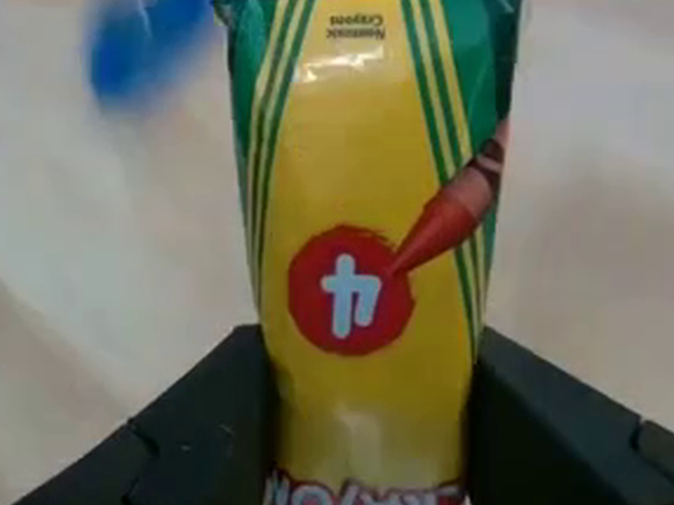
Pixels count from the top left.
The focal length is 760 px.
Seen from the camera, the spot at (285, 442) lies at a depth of 9.4 cm.
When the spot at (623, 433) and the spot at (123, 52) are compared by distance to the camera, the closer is the spot at (623, 433).
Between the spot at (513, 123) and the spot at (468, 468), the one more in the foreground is the spot at (468, 468).
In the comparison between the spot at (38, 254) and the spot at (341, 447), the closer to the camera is the spot at (341, 447).
